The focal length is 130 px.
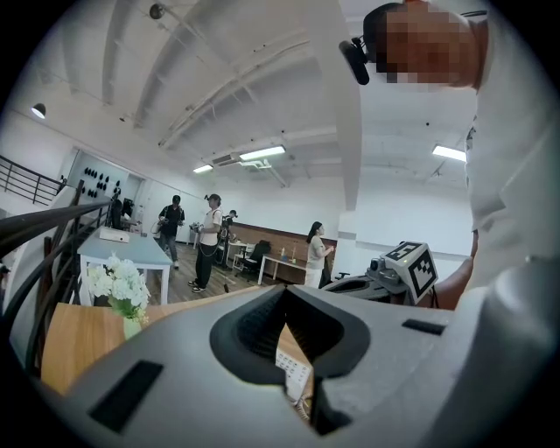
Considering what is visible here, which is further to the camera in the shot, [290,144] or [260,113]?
[290,144]

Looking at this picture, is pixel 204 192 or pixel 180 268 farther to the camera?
pixel 204 192

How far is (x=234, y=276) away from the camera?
9.935ft

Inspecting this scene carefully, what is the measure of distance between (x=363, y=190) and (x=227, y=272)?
13.010ft

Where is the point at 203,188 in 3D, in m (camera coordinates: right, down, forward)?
(-3.595, -1.493, 5.457)

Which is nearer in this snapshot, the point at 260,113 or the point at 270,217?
the point at 260,113

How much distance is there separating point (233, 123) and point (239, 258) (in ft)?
11.363

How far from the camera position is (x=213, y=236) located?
81.00 inches

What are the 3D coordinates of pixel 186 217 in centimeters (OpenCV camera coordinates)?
(-397.6, -14.9, 483.8)

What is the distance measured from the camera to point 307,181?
144.30 inches

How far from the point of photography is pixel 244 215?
4415 mm

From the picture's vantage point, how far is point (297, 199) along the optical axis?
12.128 ft

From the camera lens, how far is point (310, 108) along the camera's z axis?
1.871 meters

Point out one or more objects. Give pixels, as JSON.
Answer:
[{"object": "keypad", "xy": [293, 372]}]

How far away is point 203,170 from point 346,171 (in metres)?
4.265

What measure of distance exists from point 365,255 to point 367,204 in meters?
1.194

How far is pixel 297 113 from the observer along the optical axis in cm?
201.8

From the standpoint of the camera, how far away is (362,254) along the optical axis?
2684 millimetres
